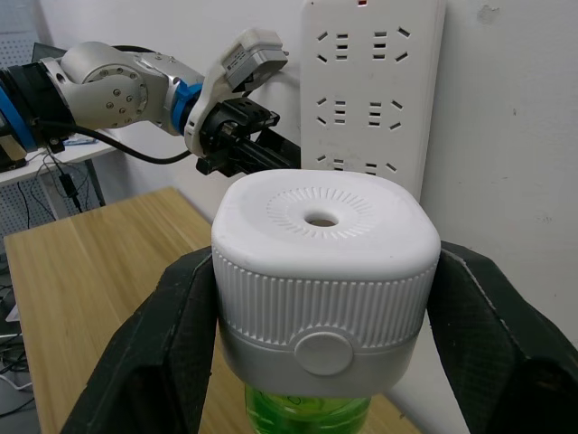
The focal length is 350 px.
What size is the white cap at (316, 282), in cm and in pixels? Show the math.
Physical size ≈ 4.8 cm
Opposite edges: (217, 279), (430, 287)
Size in the image = √((430 - 217)² + (287 - 279)²) = 213 px
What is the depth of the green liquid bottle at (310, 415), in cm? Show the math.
Physical size ≈ 3.4 cm
Opposite edges: (247, 409), (364, 421)
Size in the image = √((364 - 247)² + (421 - 409)²) = 118 px
Depth = focal length × physical size / size in the image = 350 × 3.4 / 118 = 10.1 cm
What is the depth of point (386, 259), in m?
0.07
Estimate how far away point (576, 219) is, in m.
0.21
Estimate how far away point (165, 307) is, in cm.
6.7
